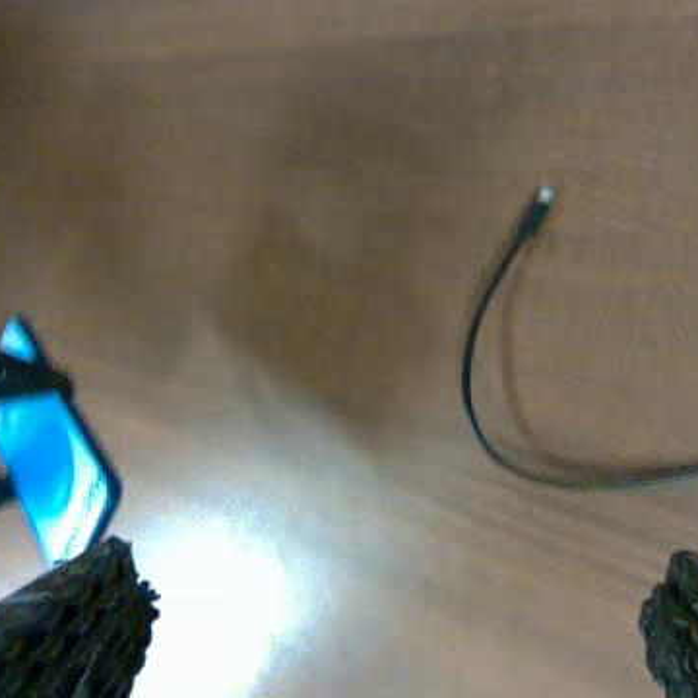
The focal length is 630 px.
Moving straight along its axis, the tool tip reaches the level of the phone after 198 millimeters.
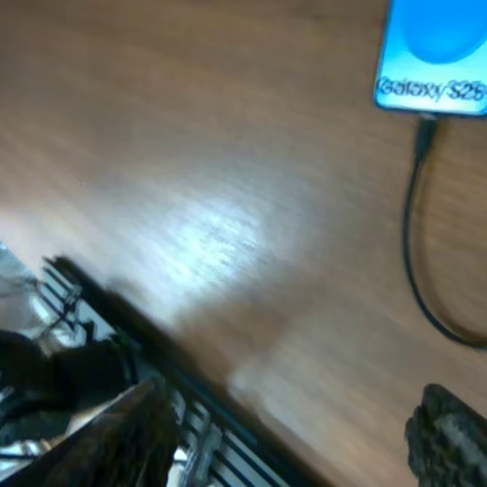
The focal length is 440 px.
Moving straight along its axis, the tool tip reaches the level of the phone after 198 millimeters.
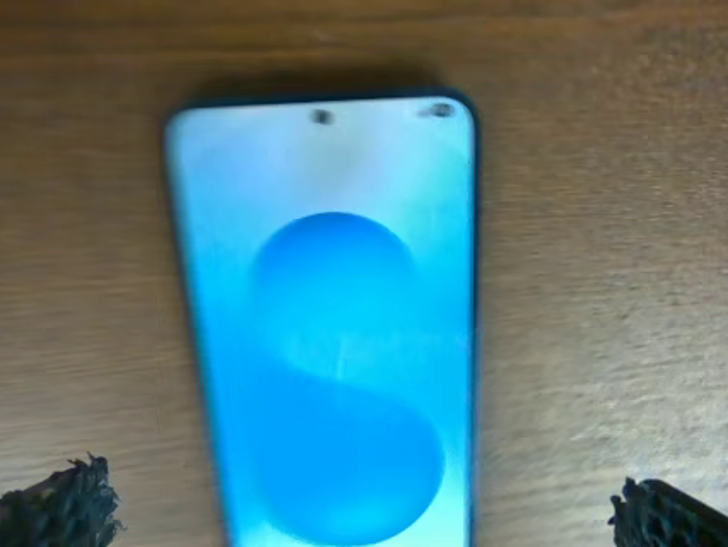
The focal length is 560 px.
Moving straight along its axis, the tool tip reaches the level of the phone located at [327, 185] after 69 millimeters.
